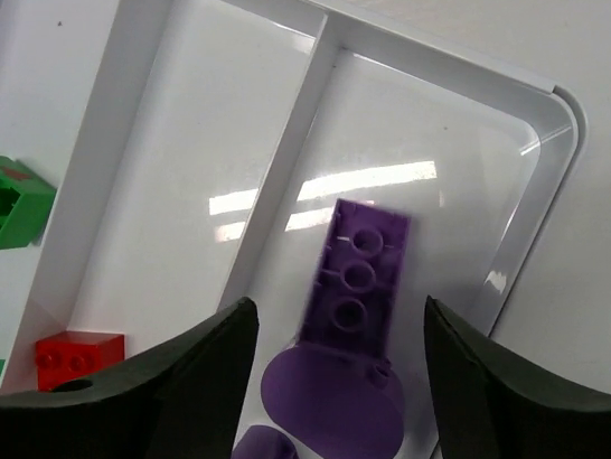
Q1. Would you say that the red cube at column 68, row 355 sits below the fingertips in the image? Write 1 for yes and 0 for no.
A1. 1.

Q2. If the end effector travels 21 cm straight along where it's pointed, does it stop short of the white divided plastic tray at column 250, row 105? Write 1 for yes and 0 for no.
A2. 0

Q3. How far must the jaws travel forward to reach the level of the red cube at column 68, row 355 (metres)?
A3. Roughly 0.011 m.

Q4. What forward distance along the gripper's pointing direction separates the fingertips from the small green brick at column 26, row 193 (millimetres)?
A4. Roughly 62 mm.

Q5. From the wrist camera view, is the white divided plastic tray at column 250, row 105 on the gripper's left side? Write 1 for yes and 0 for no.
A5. 1

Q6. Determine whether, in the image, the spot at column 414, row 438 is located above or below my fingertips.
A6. Below.

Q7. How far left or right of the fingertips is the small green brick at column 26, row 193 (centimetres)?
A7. Left by 14.2 cm.

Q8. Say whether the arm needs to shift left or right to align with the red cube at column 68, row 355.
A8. Left.

